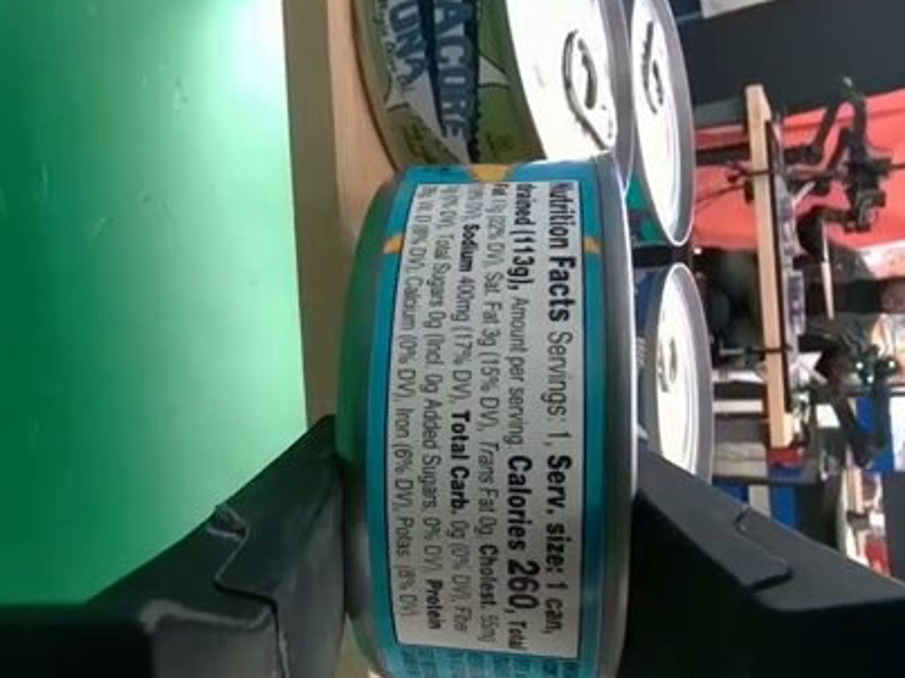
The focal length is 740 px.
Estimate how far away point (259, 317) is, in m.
0.331
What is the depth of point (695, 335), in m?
0.255
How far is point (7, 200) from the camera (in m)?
0.234
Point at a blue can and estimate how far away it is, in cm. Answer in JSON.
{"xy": [486, 425], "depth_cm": 8.1}
